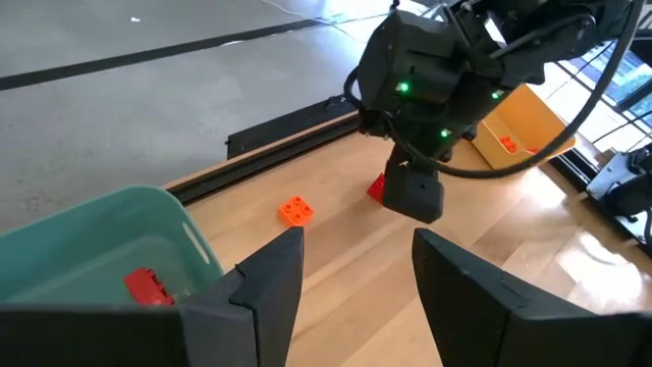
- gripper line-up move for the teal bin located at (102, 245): 0.236 m left; 0.110 m down
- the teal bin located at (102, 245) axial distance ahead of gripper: 0.188 m
